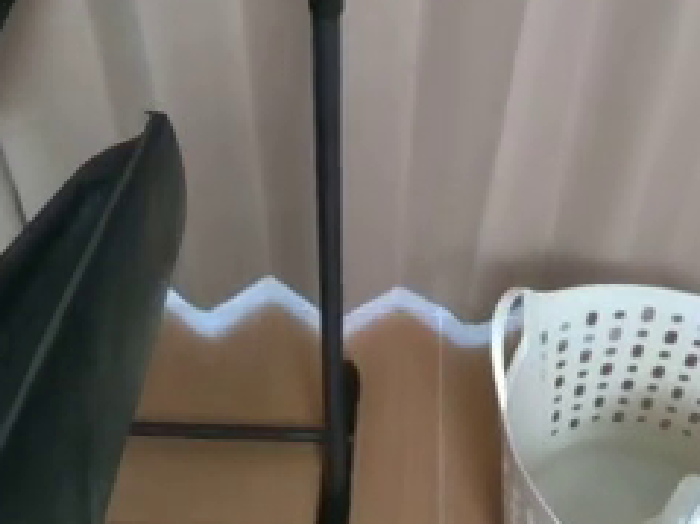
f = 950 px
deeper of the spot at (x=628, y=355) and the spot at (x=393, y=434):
the spot at (x=393, y=434)
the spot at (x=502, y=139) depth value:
1.17 metres
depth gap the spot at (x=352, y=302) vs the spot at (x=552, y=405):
0.23 metres
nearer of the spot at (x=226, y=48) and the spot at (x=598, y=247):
the spot at (x=226, y=48)
